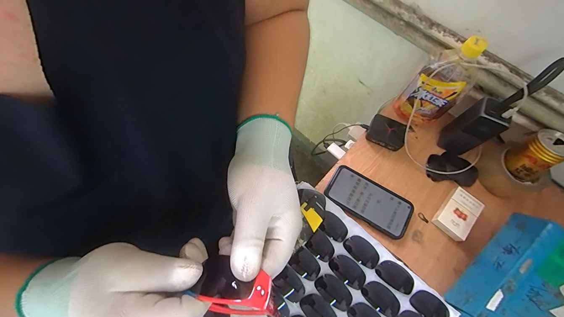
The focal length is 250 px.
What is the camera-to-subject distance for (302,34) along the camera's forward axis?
314 millimetres

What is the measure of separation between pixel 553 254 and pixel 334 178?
329 millimetres

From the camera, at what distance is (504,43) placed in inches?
17.38

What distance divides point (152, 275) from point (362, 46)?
65.2 centimetres

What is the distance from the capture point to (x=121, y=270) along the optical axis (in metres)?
0.184

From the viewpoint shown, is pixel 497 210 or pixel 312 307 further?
pixel 497 210

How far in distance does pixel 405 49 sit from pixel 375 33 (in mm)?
79

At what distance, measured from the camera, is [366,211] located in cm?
48.1

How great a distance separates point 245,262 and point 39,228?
0.167 m

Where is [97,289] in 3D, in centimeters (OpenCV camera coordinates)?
(-13.3, 9.5, 17.9)

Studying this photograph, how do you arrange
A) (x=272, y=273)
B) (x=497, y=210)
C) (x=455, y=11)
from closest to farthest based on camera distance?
(x=272, y=273), (x=455, y=11), (x=497, y=210)

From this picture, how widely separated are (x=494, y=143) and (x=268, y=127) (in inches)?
23.09

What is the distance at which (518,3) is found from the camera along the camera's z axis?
0.400m

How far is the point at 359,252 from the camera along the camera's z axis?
0.401 metres

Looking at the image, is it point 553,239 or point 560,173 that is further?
point 560,173

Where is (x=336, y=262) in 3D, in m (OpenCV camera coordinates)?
(0.087, 0.166, 0.396)

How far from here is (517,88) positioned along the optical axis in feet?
1.472

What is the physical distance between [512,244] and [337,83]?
0.600m

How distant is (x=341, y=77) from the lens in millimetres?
782

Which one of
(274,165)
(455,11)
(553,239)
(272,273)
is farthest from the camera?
(455,11)

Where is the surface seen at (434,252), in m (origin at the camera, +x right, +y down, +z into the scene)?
(0.289, 0.178, 0.470)

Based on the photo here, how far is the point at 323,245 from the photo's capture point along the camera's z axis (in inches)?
15.72

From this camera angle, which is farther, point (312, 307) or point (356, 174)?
point (356, 174)
